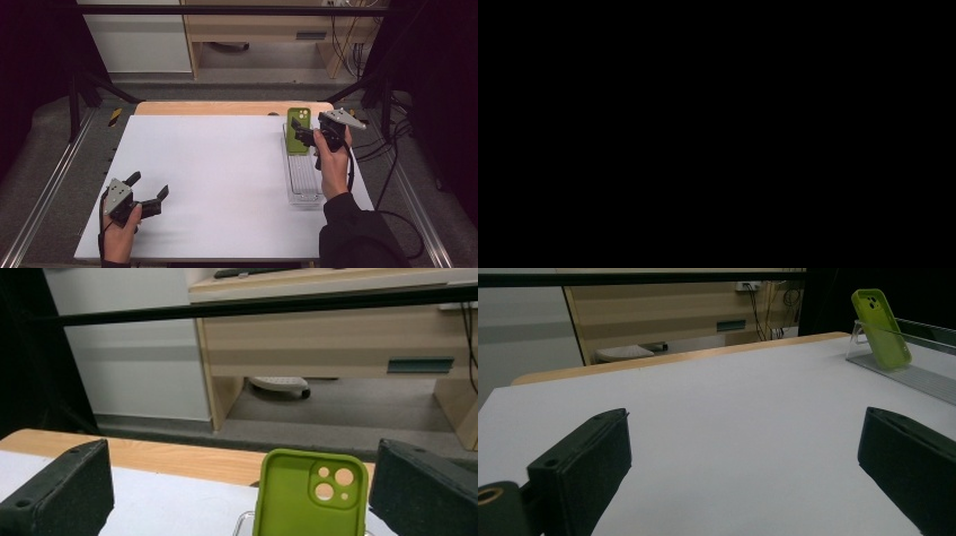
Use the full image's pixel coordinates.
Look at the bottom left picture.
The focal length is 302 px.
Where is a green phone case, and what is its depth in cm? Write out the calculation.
Position in the image: (306, 533)
Edges: (253, 523), (364, 533)
Span in pixels = √((364 − 253)² + (533 − 523)²) = 111 px
Real span ≈ 7.8 cm
Distance from the camera = focal length × real span / span in pixels = 302 × 7.8 / 111 = 21.2 cm
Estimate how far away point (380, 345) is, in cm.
116.7
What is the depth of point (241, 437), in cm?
161.0
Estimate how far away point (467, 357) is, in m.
1.09
